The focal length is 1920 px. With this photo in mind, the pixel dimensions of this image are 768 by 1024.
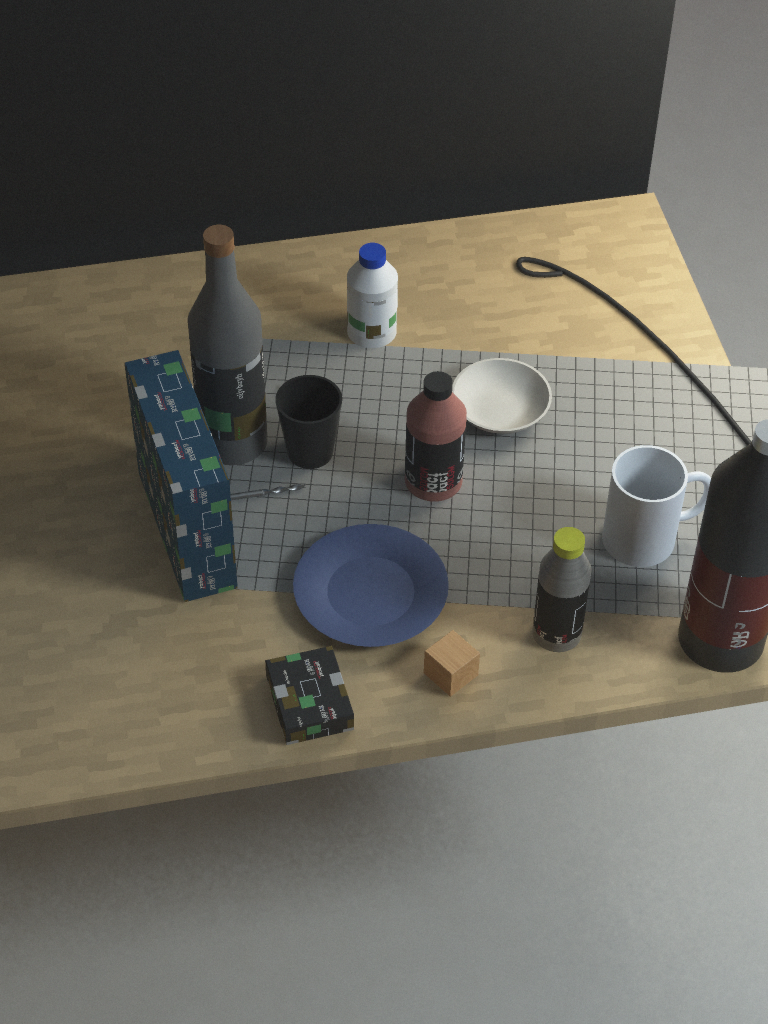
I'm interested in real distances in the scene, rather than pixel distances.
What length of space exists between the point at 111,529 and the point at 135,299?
352 millimetres

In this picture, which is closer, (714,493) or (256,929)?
(714,493)

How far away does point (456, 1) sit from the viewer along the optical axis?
2.19m

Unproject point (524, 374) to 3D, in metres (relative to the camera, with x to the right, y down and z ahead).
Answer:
(0.159, -0.155, 2.174)

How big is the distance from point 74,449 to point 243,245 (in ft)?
1.23

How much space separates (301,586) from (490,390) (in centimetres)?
35.6

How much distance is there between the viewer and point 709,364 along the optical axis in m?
2.21

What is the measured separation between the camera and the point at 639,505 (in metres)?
1.95

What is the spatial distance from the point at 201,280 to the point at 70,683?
0.59m

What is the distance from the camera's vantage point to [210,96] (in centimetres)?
221.8

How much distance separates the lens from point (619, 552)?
6.606ft

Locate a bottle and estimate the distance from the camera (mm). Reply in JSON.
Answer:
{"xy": [228, 355], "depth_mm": 1974}

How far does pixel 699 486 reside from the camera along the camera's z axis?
2092mm

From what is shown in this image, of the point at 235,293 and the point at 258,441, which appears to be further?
the point at 258,441

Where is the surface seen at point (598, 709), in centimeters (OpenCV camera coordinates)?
(21.2, 19.5, 190.3)

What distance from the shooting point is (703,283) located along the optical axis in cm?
321.0

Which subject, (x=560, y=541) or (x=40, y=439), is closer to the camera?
(x=560, y=541)

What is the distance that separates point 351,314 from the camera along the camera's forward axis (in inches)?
86.53
